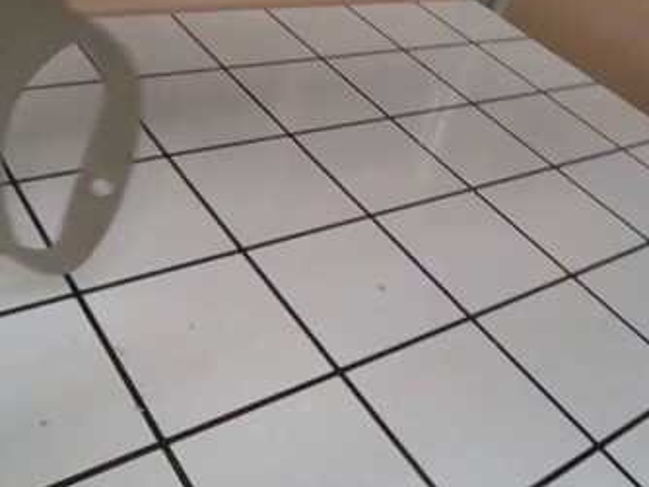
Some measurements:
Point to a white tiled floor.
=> x=498, y=311
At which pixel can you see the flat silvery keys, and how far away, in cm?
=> I don't see any flat silvery keys in this image.
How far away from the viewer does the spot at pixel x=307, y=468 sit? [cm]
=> 35 cm
